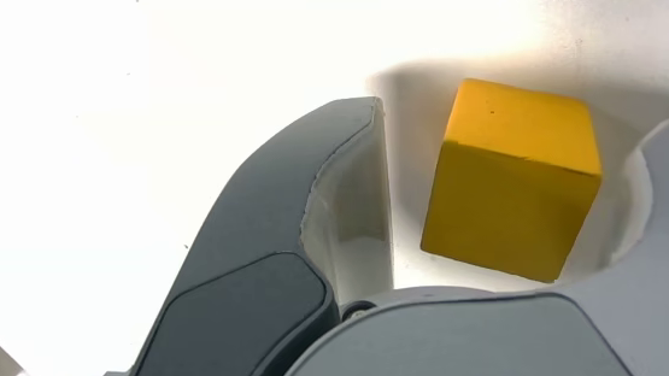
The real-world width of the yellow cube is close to 1.6 in.
